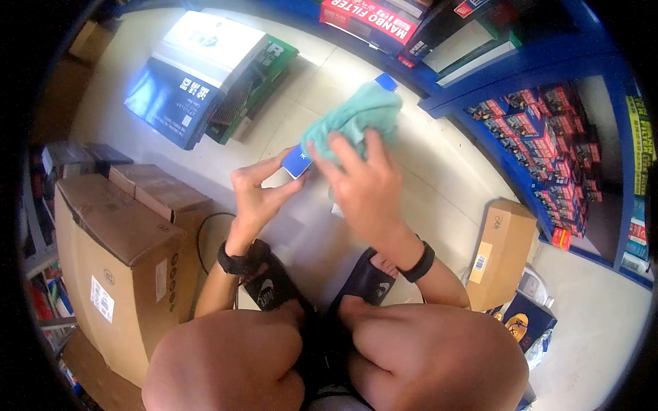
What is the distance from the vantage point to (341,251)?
1.716ft

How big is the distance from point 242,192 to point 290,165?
0.237 ft

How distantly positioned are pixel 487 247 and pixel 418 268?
1.385 ft

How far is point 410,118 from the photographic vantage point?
1.686ft

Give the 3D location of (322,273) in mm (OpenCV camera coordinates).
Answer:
(-48, 155, 532)

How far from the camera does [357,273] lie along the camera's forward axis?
53.2 cm

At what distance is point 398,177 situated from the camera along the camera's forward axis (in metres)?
0.239

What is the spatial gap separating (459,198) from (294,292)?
55.3cm

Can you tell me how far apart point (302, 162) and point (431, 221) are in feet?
1.470

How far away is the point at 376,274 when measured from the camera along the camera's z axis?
1.668ft

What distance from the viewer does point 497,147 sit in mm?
455

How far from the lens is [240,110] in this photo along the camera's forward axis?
13.64 inches

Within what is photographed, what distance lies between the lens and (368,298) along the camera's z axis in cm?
50.6

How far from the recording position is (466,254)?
0.601m

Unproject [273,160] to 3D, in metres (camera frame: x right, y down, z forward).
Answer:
(-0.089, -0.071, 0.264)

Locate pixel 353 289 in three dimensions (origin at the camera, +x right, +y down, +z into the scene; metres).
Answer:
(0.034, 0.201, 0.531)
